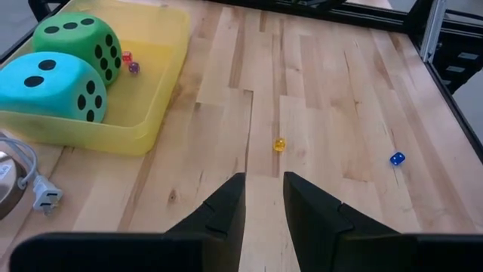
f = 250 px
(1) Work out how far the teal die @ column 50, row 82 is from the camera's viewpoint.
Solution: It's roughly 25.3 centimeters from the lens.
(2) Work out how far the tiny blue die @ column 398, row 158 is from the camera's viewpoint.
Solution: It's roughly 34.0 centimeters from the lens.
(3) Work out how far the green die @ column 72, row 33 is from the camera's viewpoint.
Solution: It's roughly 30.4 centimeters from the lens.
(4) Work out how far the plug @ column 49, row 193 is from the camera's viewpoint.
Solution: It's roughly 24.7 centimeters from the lens.
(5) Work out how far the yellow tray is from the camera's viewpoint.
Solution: It's roughly 42.1 centimeters from the lens.
